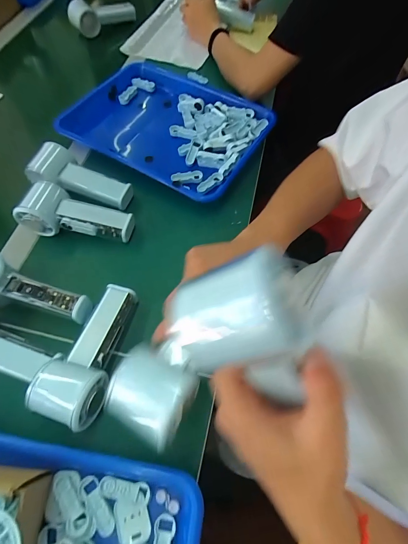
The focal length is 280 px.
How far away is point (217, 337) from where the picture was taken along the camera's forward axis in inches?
5.60

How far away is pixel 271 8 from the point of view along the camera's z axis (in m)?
0.721

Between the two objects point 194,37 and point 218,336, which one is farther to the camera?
point 194,37

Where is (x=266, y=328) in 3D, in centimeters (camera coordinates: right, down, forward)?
(3.0, 2.7, 13.5)

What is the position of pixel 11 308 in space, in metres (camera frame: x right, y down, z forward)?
(-0.244, 0.047, 0.354)

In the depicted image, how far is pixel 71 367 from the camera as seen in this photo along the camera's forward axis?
28.8cm

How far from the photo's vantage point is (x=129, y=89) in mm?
536

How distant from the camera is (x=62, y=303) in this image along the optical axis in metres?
0.326

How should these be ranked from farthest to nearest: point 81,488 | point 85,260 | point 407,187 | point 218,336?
1. point 85,260
2. point 81,488
3. point 407,187
4. point 218,336

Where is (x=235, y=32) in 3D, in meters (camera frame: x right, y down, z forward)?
(0.072, -0.544, 0.635)

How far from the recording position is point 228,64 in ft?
2.014

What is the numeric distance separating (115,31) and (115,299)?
2.210 ft

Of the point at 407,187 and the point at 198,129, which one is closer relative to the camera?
the point at 407,187

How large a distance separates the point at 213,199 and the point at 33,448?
0.360m

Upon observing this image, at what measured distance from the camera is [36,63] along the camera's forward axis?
27.17 inches

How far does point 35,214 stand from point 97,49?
1.808ft

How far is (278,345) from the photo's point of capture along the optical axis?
135 mm

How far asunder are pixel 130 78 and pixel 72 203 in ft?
1.023

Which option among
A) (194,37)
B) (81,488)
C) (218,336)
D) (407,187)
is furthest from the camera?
(194,37)

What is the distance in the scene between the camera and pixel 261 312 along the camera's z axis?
13.7cm

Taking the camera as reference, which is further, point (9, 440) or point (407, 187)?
point (9, 440)

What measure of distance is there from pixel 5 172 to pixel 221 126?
2.957ft

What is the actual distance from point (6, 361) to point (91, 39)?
686 mm
